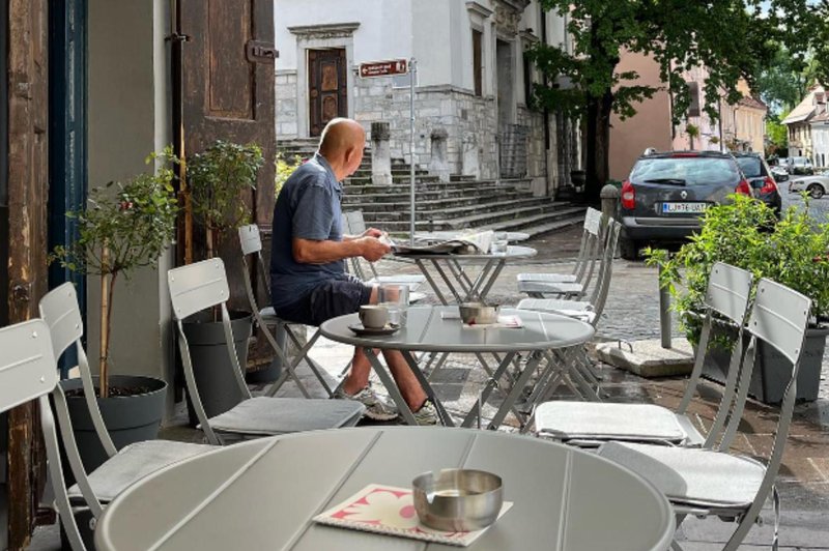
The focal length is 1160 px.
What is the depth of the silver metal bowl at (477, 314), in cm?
399.8
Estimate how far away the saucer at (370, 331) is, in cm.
374.2
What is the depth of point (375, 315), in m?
3.758
